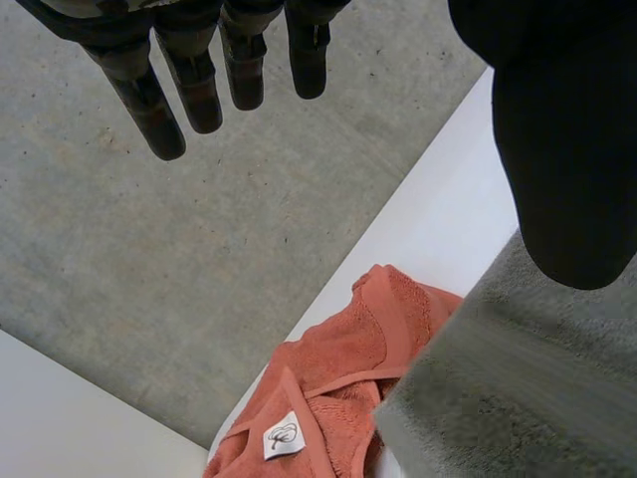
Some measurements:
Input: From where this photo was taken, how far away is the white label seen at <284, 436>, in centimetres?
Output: Close to 31.9 cm.
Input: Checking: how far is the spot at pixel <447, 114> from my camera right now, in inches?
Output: 26.9 in or so.
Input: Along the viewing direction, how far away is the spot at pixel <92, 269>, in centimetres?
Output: Roughly 59.7 cm from the viewpoint.
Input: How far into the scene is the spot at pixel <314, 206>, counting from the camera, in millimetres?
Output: Maybe 654 mm.
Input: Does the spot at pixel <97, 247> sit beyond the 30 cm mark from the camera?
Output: Yes
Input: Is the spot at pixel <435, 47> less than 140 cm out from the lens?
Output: Yes
